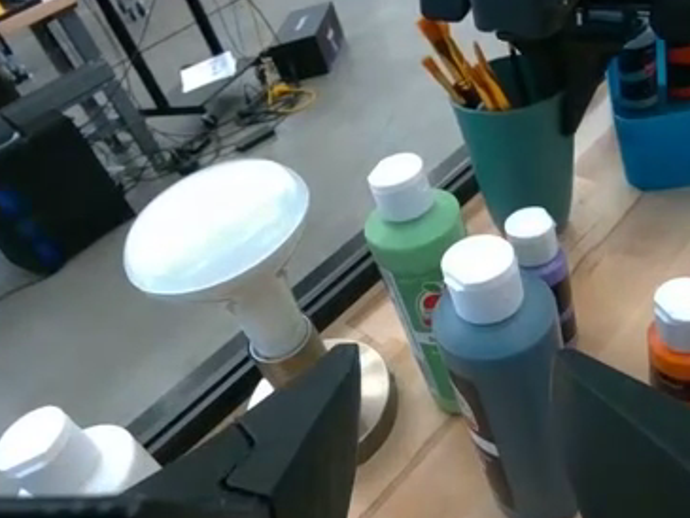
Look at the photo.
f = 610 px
**Question:** Where should a robot be, right or left of the teal cup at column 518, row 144, to push it away from the side edge of the picture it's nearest?
a: left
b: right
**Answer:** b

**Question:** Does dragging the blue-labelled bottle at column 498, row 316 rightward take it away from the middle of the image?
a: yes
b: no
**Answer:** a

**Question:** If the gripper moved left, as seen from its wrist camera, would that carry it toward the teal cup?
a: no
b: yes
**Answer:** a

**Question:** Which direction should the blue-labelled bottle at column 498, row 316 be pushed, toward the camera or away from the camera, so it ends up the same distance from the lens as the teal cup?
a: toward the camera
b: away from the camera
**Answer:** b

